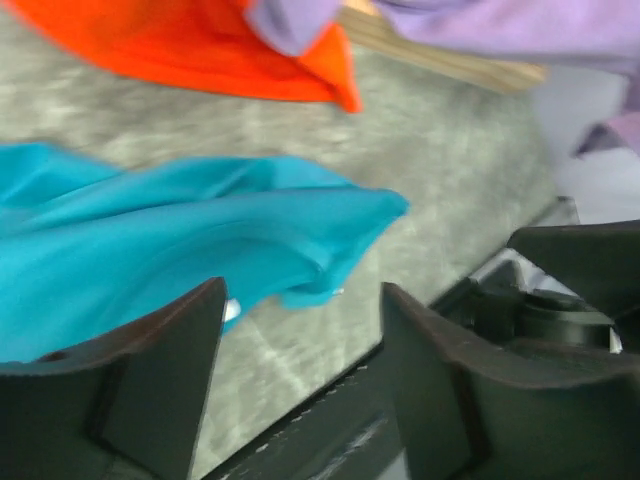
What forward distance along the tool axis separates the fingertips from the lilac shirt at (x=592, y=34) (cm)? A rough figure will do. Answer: 22 cm
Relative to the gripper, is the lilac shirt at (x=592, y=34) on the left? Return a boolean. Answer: false
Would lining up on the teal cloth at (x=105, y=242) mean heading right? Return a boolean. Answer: false
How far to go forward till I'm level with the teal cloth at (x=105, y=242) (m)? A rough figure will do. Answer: 0.06 m
